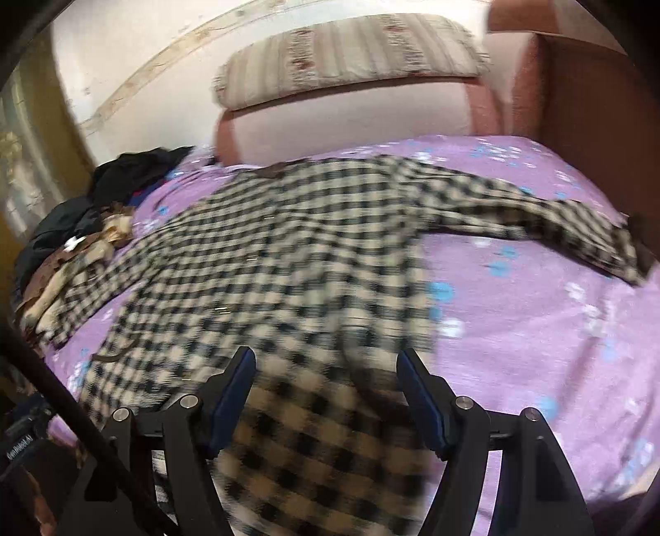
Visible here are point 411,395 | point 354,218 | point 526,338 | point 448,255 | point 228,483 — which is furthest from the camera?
point 354,218

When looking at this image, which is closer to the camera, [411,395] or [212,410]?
[212,410]

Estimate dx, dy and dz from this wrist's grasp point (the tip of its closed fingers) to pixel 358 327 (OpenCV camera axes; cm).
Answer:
(2.3, -0.4, 5.7)

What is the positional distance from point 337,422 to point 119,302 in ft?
1.43

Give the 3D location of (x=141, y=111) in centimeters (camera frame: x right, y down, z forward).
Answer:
(-84.0, -78.8, 72.4)

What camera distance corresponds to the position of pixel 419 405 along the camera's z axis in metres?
0.08

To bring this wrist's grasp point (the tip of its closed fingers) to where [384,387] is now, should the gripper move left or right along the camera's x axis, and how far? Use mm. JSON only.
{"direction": "right", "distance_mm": 37}

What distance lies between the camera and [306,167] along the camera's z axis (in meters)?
0.37

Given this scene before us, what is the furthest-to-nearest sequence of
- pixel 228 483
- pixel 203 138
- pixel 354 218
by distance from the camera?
pixel 203 138
pixel 354 218
pixel 228 483

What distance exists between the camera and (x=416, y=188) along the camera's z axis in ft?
0.99

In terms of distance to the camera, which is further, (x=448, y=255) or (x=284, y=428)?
(x=448, y=255)

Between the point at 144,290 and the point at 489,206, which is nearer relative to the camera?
the point at 489,206

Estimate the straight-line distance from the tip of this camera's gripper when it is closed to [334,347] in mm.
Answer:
59

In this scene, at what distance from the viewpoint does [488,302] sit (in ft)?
0.67

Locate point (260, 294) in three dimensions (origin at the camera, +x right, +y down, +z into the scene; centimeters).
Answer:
(-6.6, 1.1, 25.5)

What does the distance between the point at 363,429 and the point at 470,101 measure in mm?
729

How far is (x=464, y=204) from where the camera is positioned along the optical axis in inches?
10.66

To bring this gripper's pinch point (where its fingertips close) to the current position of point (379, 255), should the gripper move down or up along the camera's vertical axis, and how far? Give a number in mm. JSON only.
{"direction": "up", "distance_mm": 64}

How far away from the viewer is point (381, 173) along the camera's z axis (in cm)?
33.1

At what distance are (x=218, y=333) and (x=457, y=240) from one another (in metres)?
0.28

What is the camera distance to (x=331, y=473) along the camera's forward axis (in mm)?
125

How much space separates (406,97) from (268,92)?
0.34 m

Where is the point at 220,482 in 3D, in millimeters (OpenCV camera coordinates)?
(-73, 138, 124)

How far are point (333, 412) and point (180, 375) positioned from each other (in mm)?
149

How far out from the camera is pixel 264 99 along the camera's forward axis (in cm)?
51.6

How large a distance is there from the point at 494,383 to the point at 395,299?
0.11 meters

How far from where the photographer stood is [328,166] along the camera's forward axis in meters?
0.35
